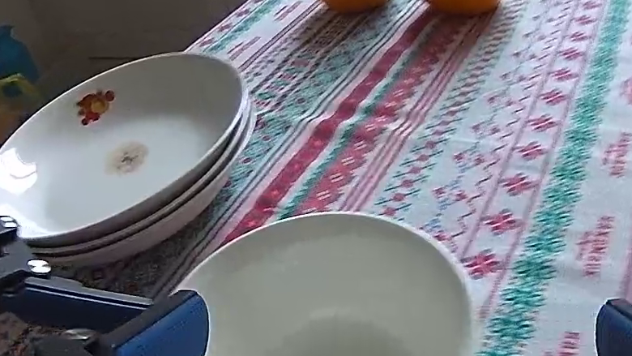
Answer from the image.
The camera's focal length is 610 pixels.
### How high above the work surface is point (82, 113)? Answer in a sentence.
Its height is 3.1 centimetres.

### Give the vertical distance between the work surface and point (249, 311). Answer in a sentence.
It's 3.1 centimetres up.

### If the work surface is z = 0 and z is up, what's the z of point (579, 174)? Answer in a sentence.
It's 0.0 centimetres up.

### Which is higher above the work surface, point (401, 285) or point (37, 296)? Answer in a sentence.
It's point (37, 296).

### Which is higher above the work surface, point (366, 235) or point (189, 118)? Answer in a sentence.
It's point (366, 235).

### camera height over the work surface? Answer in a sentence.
The camera is at 20.6 centimetres.

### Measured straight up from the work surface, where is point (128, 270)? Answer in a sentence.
It's 0.0 centimetres up.

